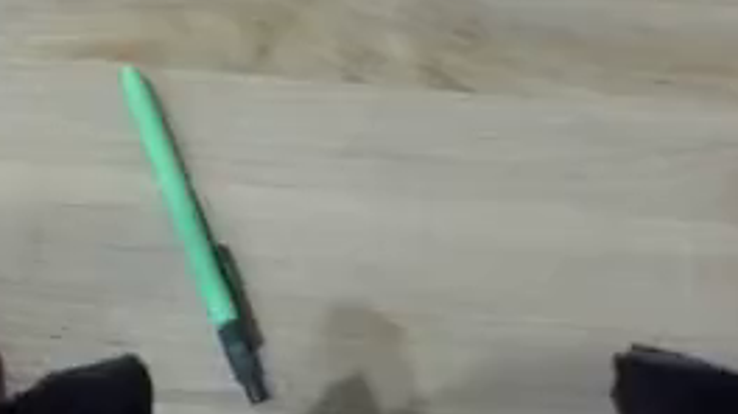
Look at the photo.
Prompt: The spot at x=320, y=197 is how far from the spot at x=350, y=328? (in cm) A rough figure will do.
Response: It's about 5 centimetres.

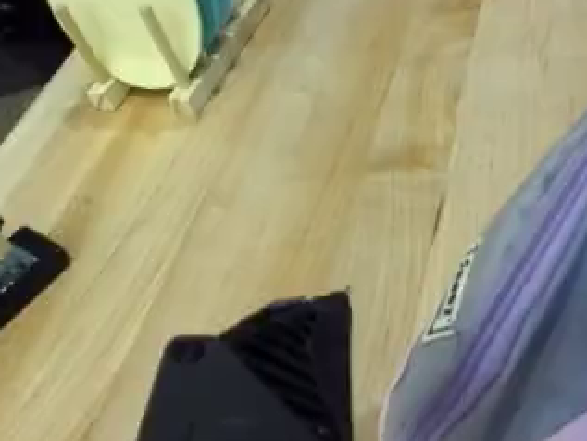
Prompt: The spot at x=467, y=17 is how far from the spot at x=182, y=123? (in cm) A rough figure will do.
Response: It's about 20 centimetres.

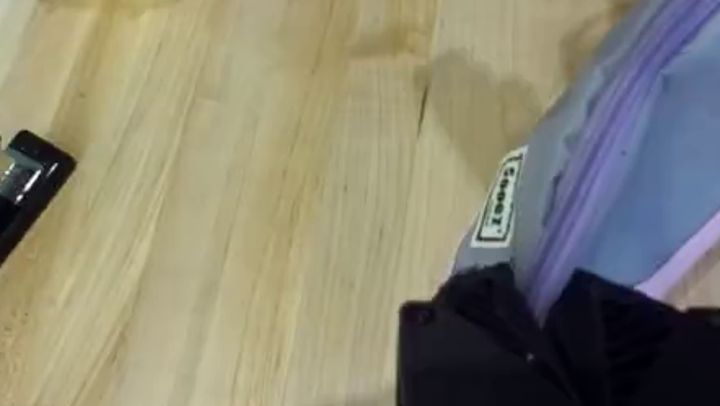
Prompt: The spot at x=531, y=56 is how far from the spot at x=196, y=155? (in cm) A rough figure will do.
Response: It's about 19 centimetres.

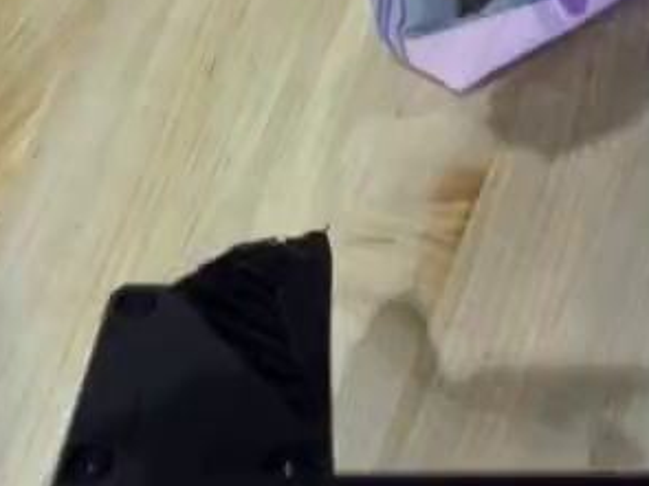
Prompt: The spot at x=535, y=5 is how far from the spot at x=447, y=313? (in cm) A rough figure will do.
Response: It's about 13 centimetres.

